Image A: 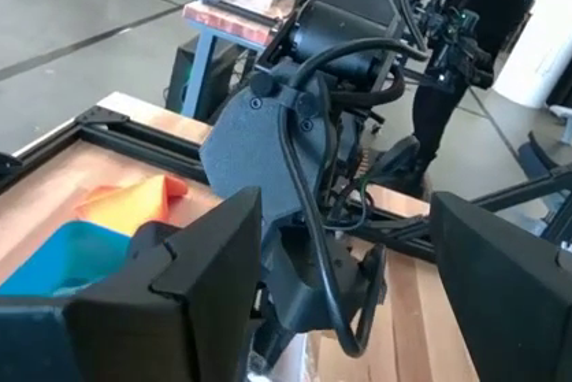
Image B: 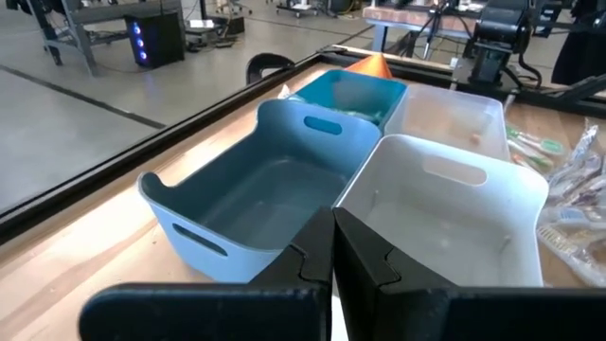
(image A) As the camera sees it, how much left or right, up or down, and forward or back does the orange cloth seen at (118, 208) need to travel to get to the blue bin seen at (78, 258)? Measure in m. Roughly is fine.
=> Left 0.02m, down 0.04m and back 0.05m.
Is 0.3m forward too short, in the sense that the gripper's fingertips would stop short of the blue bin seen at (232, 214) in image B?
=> No.
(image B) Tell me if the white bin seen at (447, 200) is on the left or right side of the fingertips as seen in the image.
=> Right.
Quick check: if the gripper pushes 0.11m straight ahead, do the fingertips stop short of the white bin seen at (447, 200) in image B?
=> Yes.
